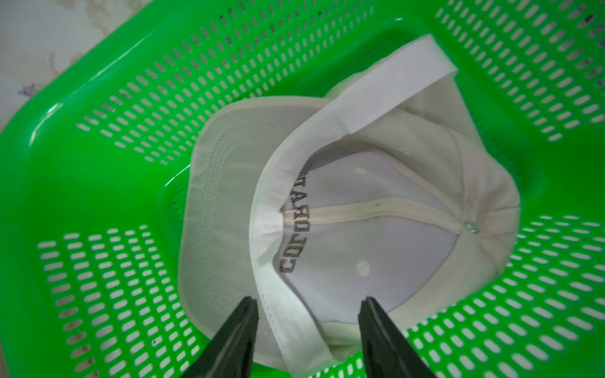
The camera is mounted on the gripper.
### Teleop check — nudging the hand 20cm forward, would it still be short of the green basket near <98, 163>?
no

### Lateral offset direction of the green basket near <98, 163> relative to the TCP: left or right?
left

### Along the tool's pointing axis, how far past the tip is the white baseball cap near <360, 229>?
5.0cm

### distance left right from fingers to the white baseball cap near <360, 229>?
3.5cm right

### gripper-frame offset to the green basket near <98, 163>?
15.5cm left, then 3.2cm up, then 8.5cm forward

